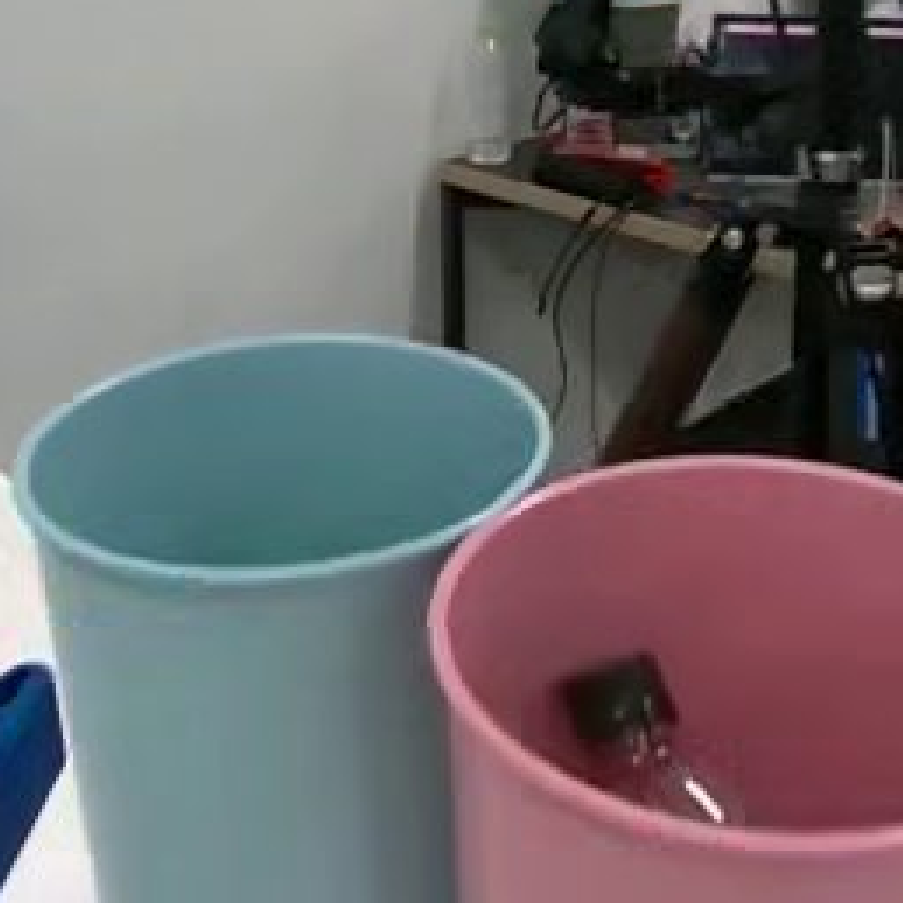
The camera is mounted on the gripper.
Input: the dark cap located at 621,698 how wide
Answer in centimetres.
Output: 2 centimetres
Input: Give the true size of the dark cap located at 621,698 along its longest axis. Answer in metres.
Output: 0.03 metres
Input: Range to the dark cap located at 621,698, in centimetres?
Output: 41 centimetres
